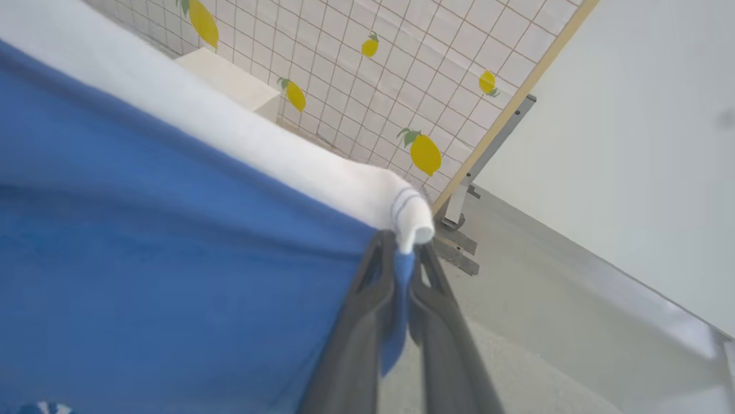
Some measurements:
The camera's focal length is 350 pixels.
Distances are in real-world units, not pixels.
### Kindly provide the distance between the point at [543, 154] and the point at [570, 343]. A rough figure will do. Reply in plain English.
Around 50 cm, point to point.

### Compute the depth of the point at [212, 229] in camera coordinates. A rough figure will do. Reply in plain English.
Somewhere near 14 cm.

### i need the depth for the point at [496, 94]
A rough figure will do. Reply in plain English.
I'd estimate 64 cm.

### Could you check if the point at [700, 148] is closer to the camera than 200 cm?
yes

